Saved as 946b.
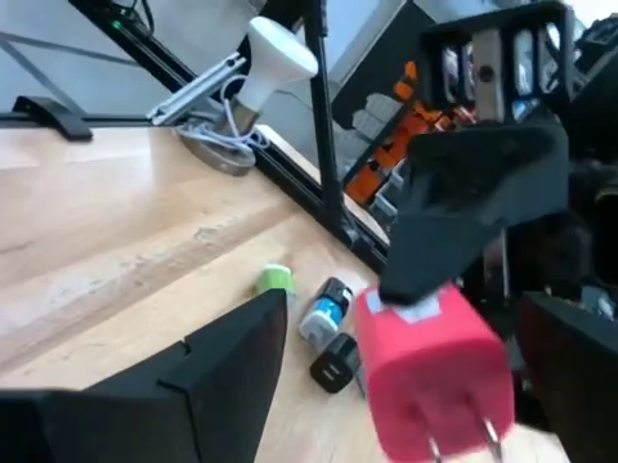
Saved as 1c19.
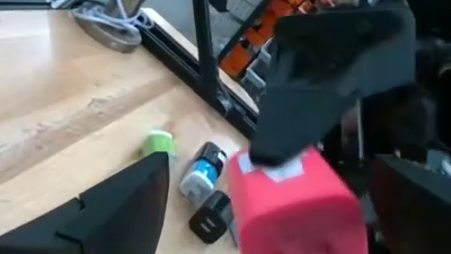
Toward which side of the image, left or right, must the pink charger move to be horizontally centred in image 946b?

left

